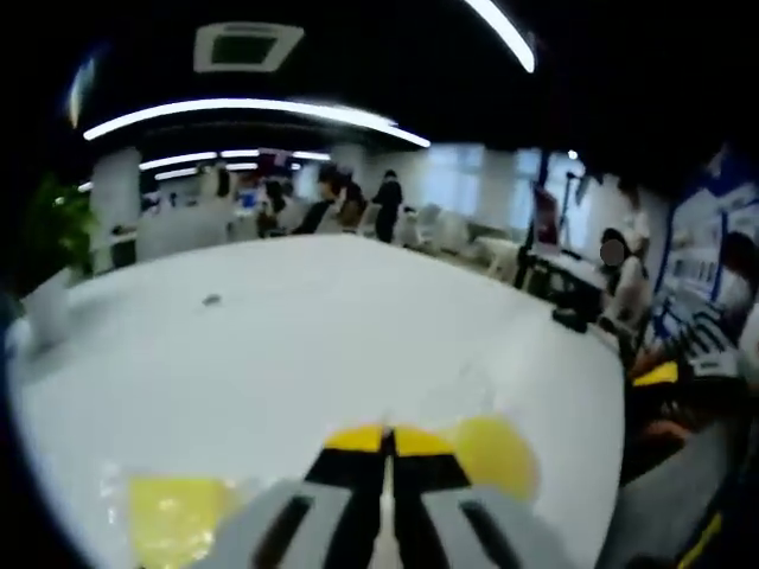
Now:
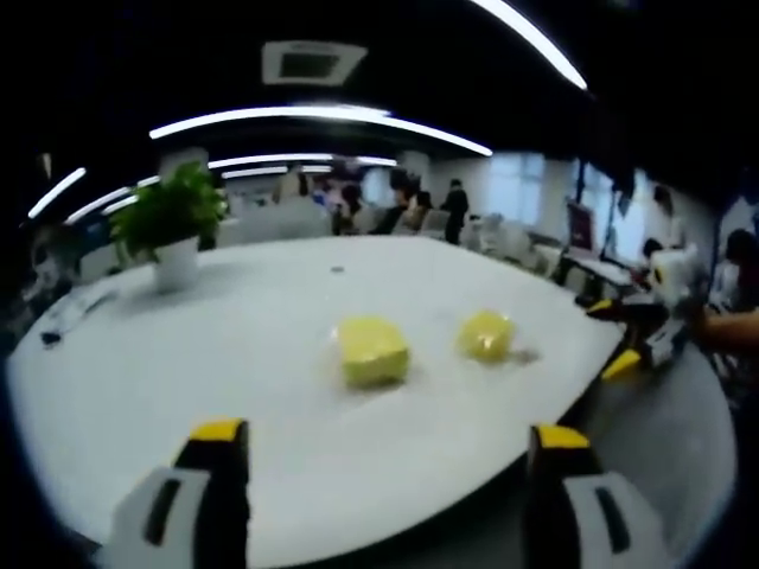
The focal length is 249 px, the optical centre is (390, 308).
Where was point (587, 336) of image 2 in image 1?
[588, 385]
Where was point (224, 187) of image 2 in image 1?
[158, 190]
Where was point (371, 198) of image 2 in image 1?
[303, 194]
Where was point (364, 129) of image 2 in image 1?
[298, 122]
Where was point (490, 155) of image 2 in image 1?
[428, 147]
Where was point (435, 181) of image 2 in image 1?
[368, 175]
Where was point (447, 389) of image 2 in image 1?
out of view
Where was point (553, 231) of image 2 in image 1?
[494, 221]
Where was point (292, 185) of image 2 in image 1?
[212, 185]
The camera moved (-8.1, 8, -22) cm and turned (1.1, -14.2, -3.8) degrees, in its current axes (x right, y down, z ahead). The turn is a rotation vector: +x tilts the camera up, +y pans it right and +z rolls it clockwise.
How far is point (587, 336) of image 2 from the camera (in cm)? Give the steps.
In image 1: (588, 385)
Lens distortion: too large to triangulate
Estimated depth ≈ 40.5 cm
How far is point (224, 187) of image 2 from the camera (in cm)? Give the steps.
In image 1: (158, 190)
Lens distortion: too large to triangulate
Estimated depth ≈ 428.6 cm
